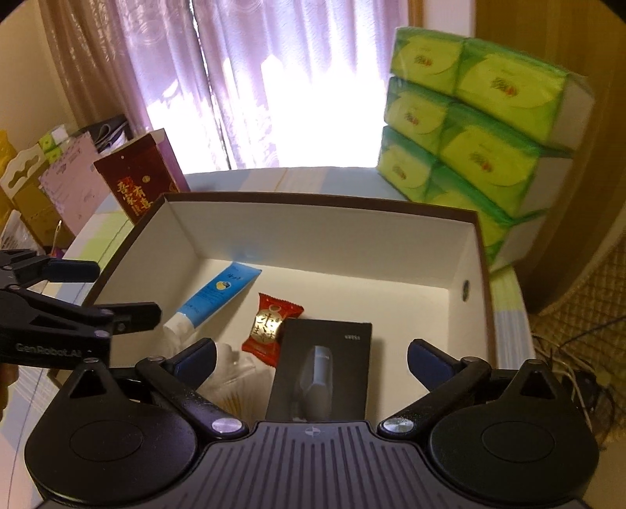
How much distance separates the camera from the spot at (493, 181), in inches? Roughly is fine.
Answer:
~10 in
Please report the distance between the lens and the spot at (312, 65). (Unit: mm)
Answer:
~1003 mm
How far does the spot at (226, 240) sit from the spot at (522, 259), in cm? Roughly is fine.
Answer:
~39 cm
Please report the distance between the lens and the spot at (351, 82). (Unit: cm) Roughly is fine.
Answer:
~103 cm
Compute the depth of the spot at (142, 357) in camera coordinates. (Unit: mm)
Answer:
~293 mm
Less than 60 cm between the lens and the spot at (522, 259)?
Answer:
yes
